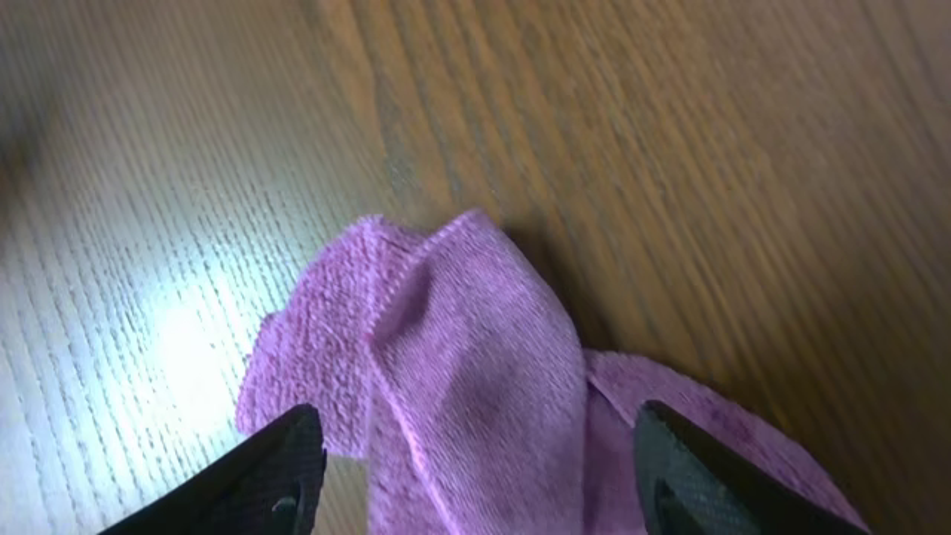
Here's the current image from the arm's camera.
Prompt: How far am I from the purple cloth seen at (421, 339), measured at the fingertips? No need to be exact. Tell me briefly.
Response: That's about 5 cm.

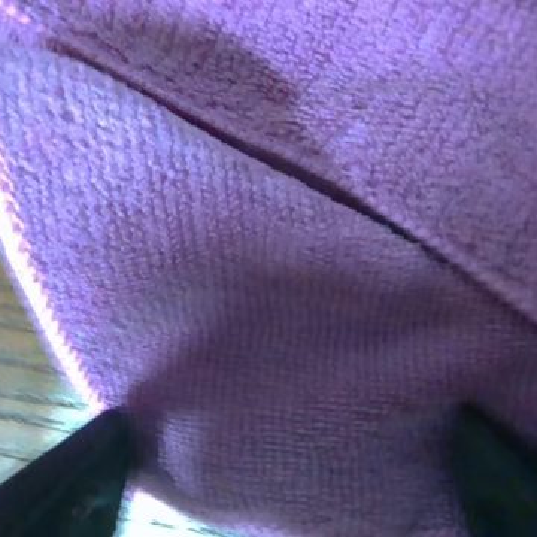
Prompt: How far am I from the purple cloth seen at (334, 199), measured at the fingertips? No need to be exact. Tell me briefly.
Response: That's about 5 cm.

